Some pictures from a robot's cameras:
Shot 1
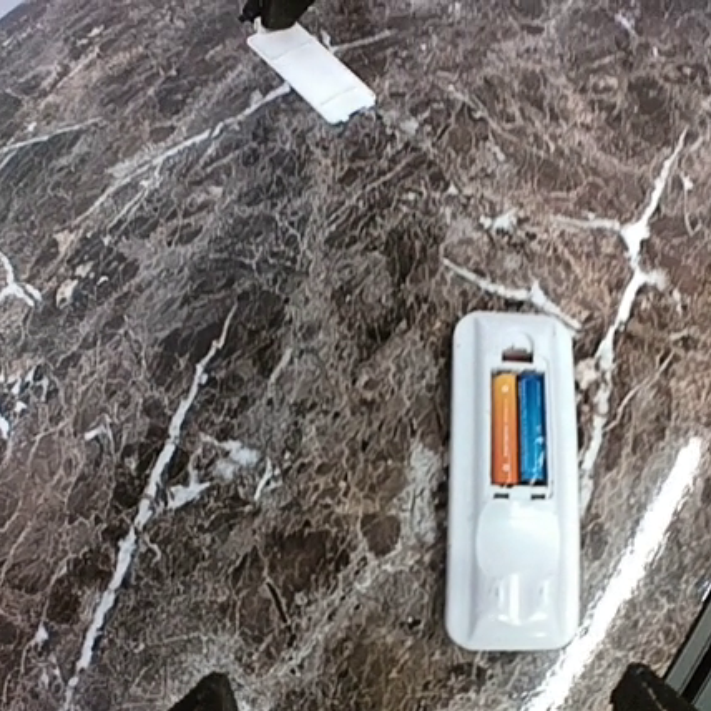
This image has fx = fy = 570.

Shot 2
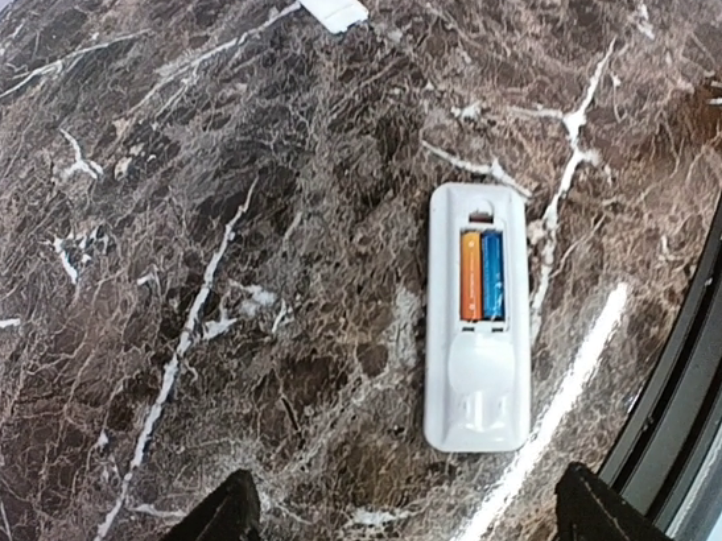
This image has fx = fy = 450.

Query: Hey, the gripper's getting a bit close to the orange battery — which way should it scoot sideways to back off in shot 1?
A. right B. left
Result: B
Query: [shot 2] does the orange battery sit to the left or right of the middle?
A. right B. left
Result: A
